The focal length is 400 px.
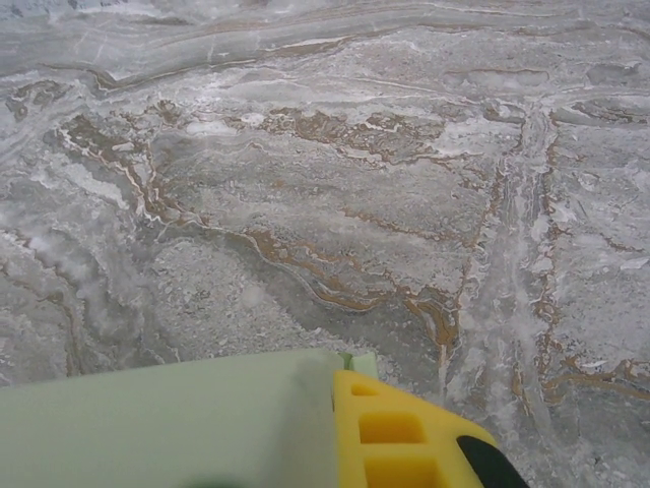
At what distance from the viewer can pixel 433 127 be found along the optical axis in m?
0.254

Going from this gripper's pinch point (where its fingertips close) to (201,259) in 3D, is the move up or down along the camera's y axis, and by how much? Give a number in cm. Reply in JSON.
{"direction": "up", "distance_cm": 2.7}

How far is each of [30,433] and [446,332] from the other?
0.613 feet

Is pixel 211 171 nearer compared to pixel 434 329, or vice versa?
pixel 434 329

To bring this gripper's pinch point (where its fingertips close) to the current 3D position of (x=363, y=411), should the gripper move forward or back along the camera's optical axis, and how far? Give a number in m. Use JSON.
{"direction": "back", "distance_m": 0.021}

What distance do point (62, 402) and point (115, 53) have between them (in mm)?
299

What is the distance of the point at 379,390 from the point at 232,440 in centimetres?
3.1

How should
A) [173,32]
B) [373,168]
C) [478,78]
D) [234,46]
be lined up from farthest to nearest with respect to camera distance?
[173,32], [234,46], [478,78], [373,168]

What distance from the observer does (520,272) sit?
19.6cm

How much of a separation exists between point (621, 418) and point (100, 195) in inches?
11.88

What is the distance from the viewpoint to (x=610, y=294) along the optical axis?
0.185m

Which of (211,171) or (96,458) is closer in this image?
(96,458)

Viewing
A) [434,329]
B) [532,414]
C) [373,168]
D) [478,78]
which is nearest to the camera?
[532,414]

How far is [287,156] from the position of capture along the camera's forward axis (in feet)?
0.839

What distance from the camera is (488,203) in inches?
8.64

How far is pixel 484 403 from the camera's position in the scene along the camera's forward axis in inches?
6.60

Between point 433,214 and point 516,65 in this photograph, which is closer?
point 433,214

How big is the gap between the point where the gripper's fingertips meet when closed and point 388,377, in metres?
0.092

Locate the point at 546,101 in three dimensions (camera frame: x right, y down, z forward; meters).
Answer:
(0.143, -0.093, 0.255)

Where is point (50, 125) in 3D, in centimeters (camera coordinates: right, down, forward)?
(-21.2, -9.1, 30.2)

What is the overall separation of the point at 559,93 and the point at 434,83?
80 millimetres

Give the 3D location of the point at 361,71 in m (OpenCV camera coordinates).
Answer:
(0.026, -0.128, 0.292)

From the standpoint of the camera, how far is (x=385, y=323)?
19.1cm

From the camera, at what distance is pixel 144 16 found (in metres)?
0.372

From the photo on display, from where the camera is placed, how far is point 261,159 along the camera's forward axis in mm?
257

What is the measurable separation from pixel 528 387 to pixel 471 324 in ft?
0.113

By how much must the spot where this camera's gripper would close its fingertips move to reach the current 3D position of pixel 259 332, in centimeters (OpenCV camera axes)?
(-3.4, 0.8, 10.2)
